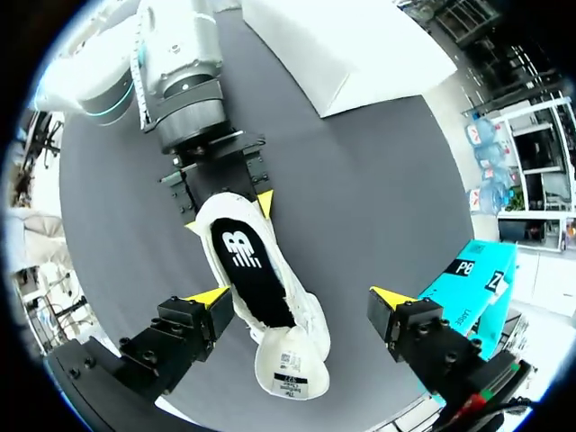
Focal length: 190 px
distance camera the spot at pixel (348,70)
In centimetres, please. Estimated at 15.5 centimetres.
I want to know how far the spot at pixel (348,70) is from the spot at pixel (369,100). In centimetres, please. About 14.0 centimetres apart.
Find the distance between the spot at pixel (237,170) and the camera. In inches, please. It's roughly 10.2 inches from the lens.
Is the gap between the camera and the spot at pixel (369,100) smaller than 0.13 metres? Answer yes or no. no
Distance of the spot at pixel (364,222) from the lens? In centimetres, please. About 29.5 centimetres from the camera.
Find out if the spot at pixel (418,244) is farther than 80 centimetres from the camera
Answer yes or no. no
